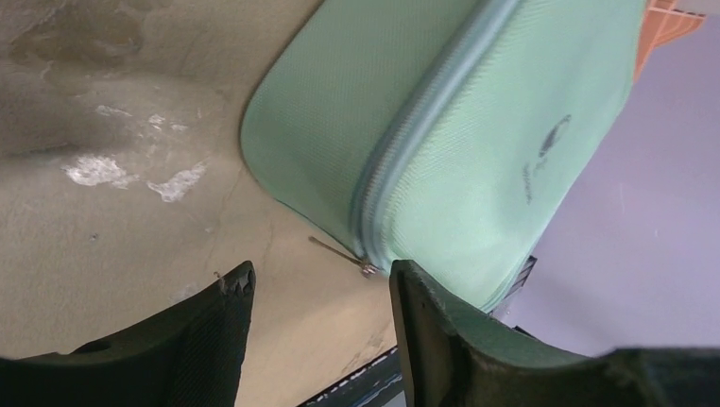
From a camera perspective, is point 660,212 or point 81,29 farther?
point 660,212

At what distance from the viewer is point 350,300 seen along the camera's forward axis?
14.33 inches

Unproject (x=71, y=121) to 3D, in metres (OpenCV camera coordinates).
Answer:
(-0.103, -0.029, 0.141)

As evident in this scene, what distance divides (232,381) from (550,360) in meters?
0.090

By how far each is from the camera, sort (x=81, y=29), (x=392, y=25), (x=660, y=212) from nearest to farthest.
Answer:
(x=81, y=29)
(x=392, y=25)
(x=660, y=212)

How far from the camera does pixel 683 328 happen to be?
29.23 inches

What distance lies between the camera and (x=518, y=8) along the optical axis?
0.146 m

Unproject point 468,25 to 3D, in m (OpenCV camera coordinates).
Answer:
(0.038, -0.062, 0.142)

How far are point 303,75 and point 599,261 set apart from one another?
2.761 ft

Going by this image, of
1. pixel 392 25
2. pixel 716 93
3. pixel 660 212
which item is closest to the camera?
pixel 392 25

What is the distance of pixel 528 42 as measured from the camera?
16.3cm

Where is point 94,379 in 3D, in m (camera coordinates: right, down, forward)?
(-0.035, 0.023, 0.053)

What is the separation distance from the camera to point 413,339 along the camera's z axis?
0.419 ft

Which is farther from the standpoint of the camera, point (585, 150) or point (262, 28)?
point (585, 150)

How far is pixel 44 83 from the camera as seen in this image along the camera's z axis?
5.15 inches

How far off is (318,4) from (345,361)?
34.6cm

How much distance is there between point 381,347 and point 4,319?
385mm

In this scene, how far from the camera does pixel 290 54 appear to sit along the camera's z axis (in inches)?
7.05

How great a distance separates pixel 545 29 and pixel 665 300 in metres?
0.805

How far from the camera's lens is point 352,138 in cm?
14.9

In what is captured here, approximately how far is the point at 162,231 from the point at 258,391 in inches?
7.56

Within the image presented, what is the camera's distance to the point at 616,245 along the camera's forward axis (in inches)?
31.41
